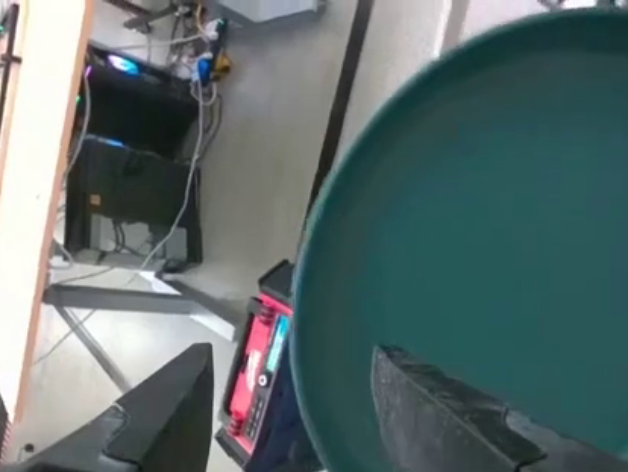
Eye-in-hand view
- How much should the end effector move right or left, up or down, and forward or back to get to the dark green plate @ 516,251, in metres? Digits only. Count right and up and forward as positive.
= 0.089, 0.002, 0.079
